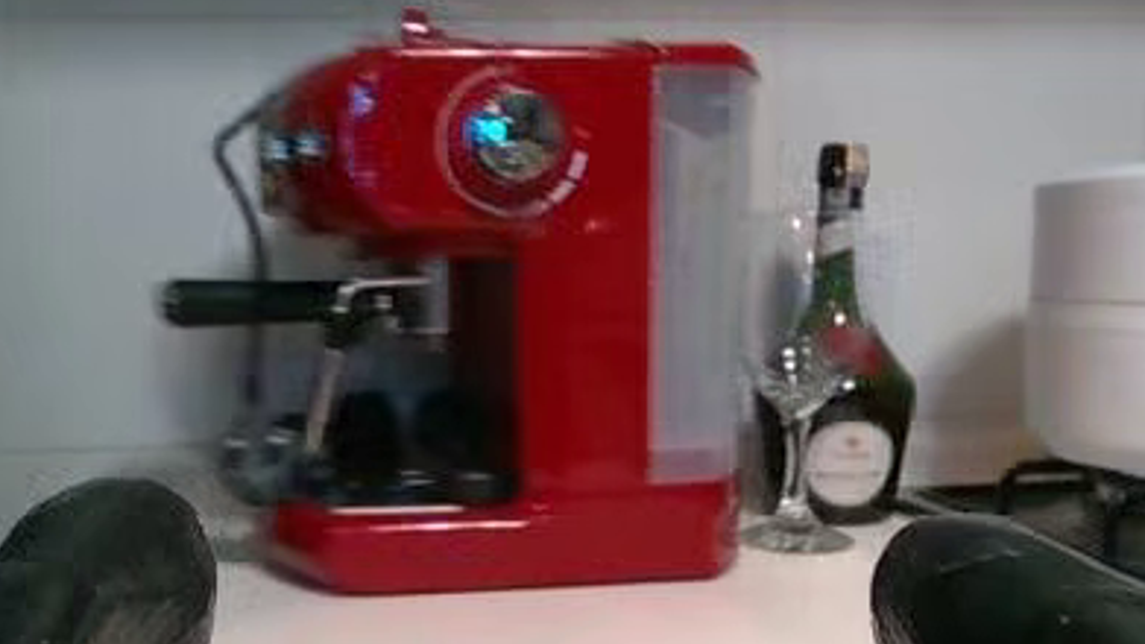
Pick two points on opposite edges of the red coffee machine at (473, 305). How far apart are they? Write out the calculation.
True span ≈ 31.6 cm
Edge pixels: (165, 293), (736, 316)
Span in the image = √((736 - 165)² + (316 - 293)²) = 571 px
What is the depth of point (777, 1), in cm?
83.6
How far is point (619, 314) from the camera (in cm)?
60.9
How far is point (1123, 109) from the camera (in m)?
0.867
